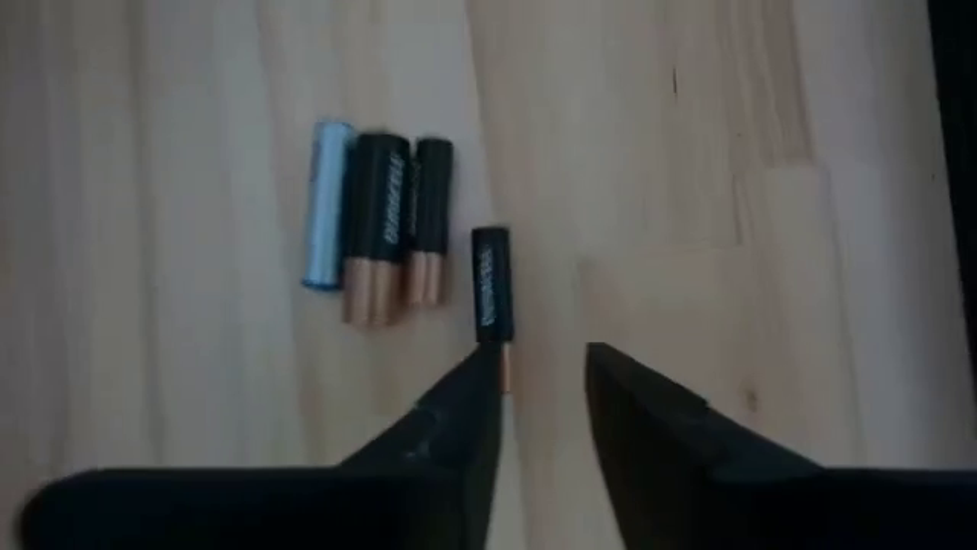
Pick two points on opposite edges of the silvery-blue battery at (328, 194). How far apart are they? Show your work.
Actual span: about 4.3 cm
Opposite edges: (320, 288), (336, 121)
Span in the image = sqrt((336 - 320)^2 + (288 - 121)^2) = 168 px
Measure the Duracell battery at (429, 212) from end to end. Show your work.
Actual span: about 4.2 cm
Opposite edges: (424, 304), (434, 138)
Span in the image = sqrt((434 - 424)^2 + (304 - 138)^2) = 166 px
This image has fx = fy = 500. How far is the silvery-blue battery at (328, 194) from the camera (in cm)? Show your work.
Distance from the camera = focal length * actual span / span in the image = 500 * 4.3 / 168 = 12.8 cm
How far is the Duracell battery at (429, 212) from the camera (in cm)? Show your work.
Distance from the camera = focal length * actual span / span in the image = 500 * 4.2 / 166 = 12.7 cm
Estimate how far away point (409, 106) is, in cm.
13.5
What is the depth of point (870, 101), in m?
0.139
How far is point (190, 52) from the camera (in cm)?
13.3
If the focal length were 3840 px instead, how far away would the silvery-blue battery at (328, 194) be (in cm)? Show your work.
Distance from the camera = focal length * actual span / span in the image = 3840 * 4.3 / 168 = 98.3 cm
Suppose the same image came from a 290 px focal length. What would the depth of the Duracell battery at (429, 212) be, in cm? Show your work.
Distance from the camera = focal length * actual span / span in the image = 290 * 4.2 / 166 = 7.3 cm
